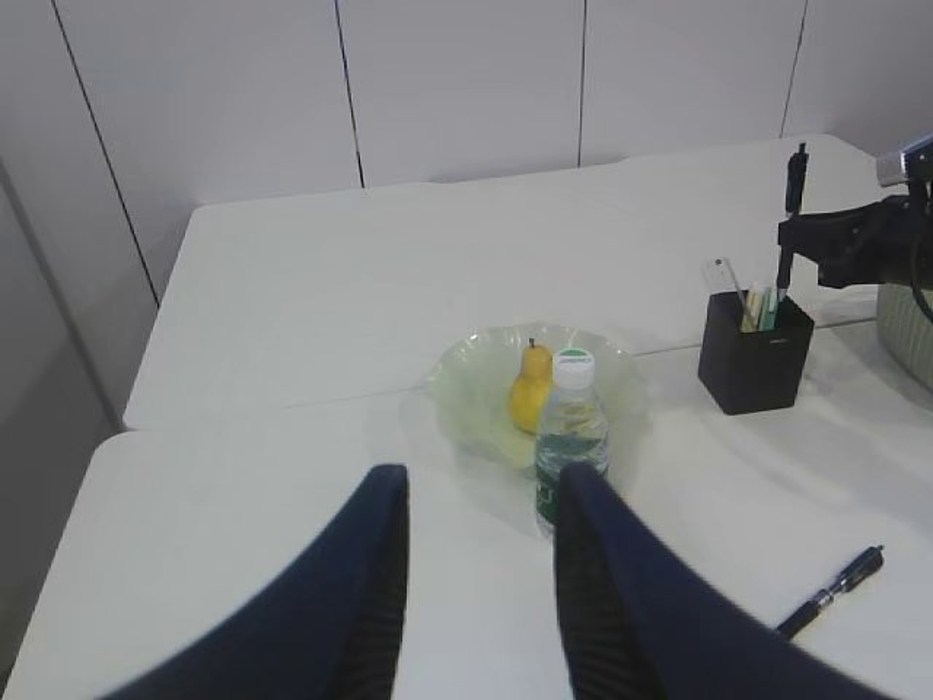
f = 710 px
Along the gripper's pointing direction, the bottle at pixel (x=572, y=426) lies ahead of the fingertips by 0.380 metres.
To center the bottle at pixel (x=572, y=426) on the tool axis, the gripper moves 0.075 metres to the right and 0.194 metres down.
